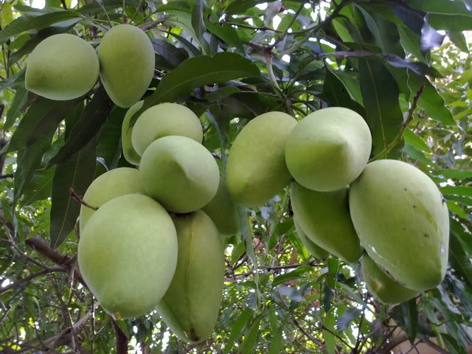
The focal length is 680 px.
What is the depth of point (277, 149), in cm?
66.6
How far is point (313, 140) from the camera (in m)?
0.60
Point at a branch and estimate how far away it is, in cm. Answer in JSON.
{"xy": [403, 125], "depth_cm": 69.0}
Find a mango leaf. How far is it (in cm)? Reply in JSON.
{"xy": [199, 77], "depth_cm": 75.9}
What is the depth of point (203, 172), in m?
0.61
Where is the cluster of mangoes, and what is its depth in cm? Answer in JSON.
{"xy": [345, 198], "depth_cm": 66.2}
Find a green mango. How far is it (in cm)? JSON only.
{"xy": [195, 279], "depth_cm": 60.7}
